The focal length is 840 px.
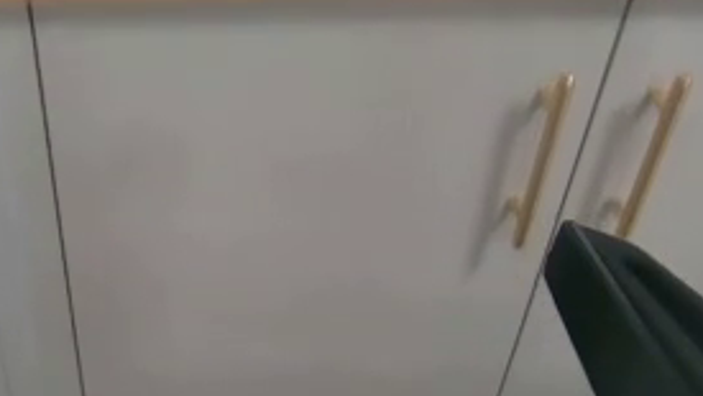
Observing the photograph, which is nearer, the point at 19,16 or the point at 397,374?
the point at 19,16

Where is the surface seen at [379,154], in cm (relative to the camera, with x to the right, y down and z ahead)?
(1.8, -2.9, 61.4)

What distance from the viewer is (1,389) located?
52.1cm

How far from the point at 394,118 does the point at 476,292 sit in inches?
7.53

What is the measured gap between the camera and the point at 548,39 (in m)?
0.58

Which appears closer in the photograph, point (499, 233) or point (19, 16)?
point (19, 16)

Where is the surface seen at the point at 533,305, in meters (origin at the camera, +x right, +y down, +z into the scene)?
(0.149, 0.092, 0.734)

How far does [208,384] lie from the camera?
2.386ft

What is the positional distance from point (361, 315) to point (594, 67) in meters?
0.26

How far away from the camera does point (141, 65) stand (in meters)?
0.53

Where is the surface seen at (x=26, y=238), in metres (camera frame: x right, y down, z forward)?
(-0.241, 0.029, 0.590)

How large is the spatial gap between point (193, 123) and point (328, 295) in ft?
0.65

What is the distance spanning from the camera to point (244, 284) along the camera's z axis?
0.67m

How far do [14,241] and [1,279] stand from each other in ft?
0.16

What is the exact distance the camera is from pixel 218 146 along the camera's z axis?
1.913 ft

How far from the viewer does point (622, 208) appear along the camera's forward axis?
69.1 cm

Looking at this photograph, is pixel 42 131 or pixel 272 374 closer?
pixel 42 131

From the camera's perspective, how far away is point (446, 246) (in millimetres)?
678

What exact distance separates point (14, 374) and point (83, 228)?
0.12 meters

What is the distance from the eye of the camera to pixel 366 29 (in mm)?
553

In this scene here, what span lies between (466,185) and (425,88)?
9.3 centimetres

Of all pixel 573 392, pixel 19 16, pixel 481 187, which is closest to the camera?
pixel 19 16

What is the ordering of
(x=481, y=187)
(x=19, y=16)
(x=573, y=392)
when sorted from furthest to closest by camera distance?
(x=573, y=392) > (x=481, y=187) > (x=19, y=16)
